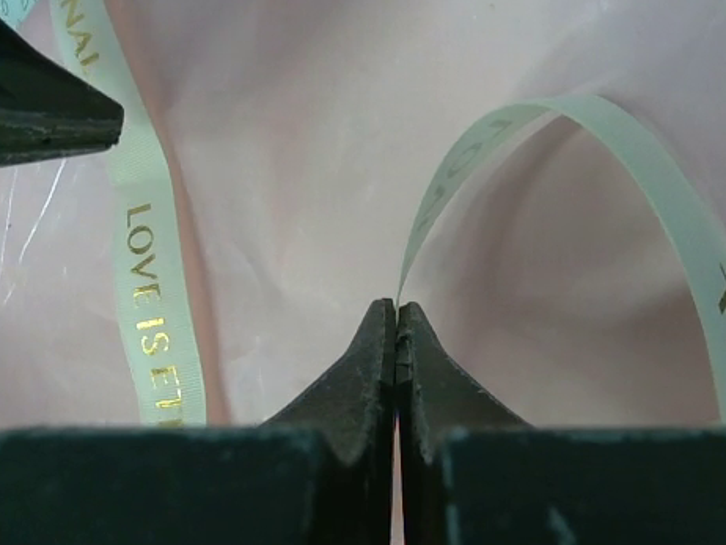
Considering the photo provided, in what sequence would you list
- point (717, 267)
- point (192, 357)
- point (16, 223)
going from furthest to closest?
point (16, 223) > point (192, 357) > point (717, 267)

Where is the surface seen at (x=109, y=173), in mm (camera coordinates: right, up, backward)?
(-87, 34, -215)

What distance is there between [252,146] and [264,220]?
24 millimetres

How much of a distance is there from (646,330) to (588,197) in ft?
0.102

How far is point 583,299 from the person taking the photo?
13.4cm

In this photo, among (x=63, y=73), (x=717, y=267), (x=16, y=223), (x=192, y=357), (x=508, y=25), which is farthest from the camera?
(x=16, y=223)

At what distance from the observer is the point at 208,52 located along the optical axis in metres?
0.196

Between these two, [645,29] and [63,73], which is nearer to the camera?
[645,29]

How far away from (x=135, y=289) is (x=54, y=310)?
43 mm

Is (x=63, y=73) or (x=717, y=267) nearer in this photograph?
(x=717, y=267)

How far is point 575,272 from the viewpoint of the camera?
134 millimetres

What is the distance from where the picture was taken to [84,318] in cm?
22.5

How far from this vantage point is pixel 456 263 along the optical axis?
0.146m

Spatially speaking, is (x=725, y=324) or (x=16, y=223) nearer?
(x=725, y=324)

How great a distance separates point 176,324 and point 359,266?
6.6 centimetres

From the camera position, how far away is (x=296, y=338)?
19.4 centimetres

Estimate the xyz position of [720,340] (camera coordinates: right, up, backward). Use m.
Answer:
(0.063, -0.012, -0.104)

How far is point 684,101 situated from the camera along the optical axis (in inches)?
4.49

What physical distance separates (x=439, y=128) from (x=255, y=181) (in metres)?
0.068

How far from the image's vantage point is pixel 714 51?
0.111 m

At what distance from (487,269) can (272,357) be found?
0.083 meters

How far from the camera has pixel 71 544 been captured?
0.032m

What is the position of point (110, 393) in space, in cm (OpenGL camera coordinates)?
(-8.9, -4.2, -22.4)
